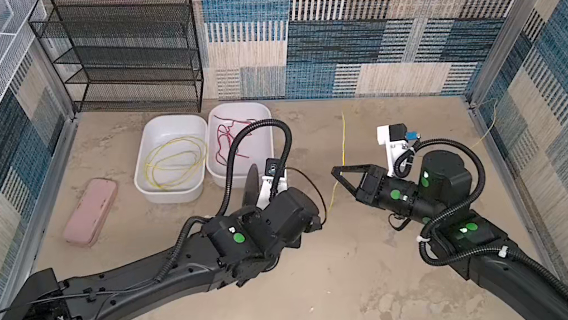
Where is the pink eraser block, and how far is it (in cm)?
(85, 223), 95.5 cm
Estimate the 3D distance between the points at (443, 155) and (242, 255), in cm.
33.6
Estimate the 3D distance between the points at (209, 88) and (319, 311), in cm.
68.3
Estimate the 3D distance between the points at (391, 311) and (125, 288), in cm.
60.1
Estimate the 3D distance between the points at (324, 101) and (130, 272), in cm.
91.6
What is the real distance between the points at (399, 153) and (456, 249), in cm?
18.4
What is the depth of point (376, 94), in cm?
128.1
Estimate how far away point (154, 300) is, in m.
0.48
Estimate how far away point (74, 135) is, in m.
1.18
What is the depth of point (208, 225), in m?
0.56
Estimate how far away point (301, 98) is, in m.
1.28
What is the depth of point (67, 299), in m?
0.43
